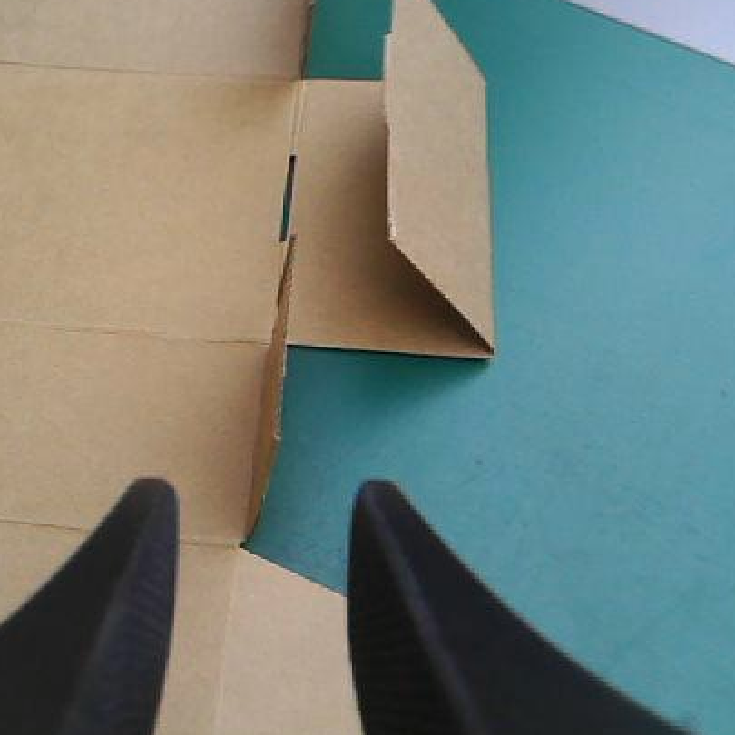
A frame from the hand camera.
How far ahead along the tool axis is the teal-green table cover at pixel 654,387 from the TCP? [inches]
about 10.4 inches
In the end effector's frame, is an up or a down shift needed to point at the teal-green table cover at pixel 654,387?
down
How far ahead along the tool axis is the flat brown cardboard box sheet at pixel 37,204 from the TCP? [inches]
about 14.2 inches
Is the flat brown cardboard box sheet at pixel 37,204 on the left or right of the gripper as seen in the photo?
left
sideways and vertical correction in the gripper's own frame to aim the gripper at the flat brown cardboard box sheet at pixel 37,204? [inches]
left: 4.6 inches / down: 1.7 inches
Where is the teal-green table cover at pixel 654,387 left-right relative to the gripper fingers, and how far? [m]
right: 0.178 meters
